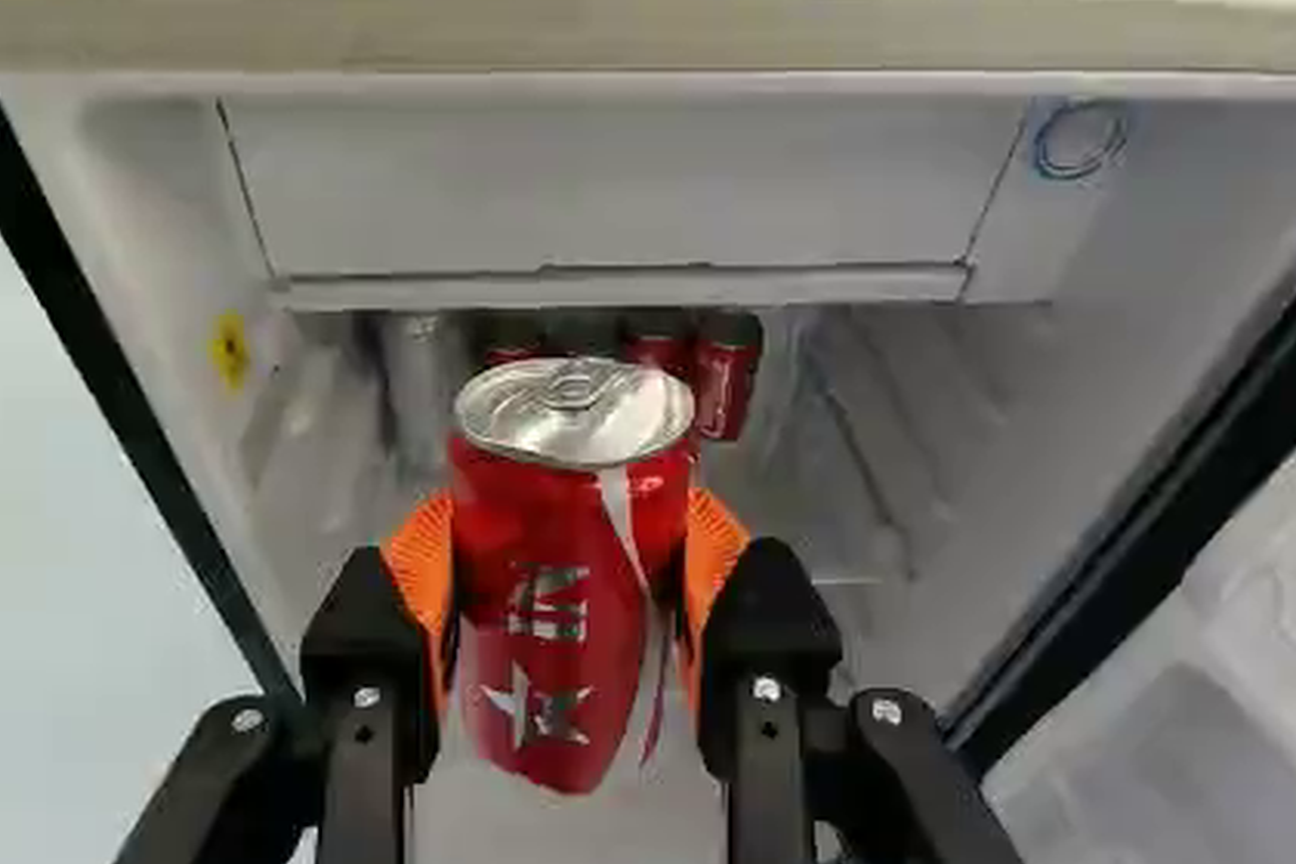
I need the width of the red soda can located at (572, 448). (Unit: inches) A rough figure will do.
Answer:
Probably around 2 inches.
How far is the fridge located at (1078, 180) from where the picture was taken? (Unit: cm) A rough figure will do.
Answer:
Its depth is about 32 centimeters.
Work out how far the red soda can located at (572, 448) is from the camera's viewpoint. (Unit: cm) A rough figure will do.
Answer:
Approximately 15 centimeters.
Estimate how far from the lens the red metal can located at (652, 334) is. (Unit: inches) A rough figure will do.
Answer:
Approximately 21 inches.
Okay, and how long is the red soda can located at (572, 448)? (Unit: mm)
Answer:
I'd say 107 millimeters.
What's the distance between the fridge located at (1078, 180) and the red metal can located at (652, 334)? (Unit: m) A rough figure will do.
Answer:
Around 0.28 meters, point to point.
